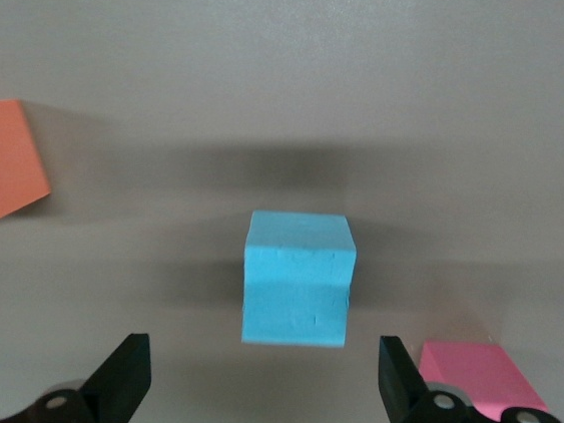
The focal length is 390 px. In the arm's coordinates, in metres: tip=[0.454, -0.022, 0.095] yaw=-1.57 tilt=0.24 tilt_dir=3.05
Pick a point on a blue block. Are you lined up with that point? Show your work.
Blue block: pixel (300, 254)
Where the gripper would land: (272, 288)
Gap right in the picture ≈ 0.015 m
Gap up in the picture ≈ 0.019 m
Picture right, in the arm's axes = (cos(yaw), sin(yaw)) = (cos(-1.57), sin(-1.57)) = (0.001, -1.000)
Picture up, in the arm's axes = (-sin(yaw), cos(yaw)) = (1.000, 0.001)
Move = gap right × picture right + gap up × picture up = 0.015 × (0.001, -1.000) + 0.019 × (1.000, 0.001) = (0.019, -0.015) m
Goal = tip + move = (0.454, -0.022) + (0.019, -0.015) = (0.473, -0.037) m
Distance to move = √(0.019² + (-0.015)²) = 0.024 m
Lined up (within 0.02 m)? 0.024 ≥ 0.02, so no
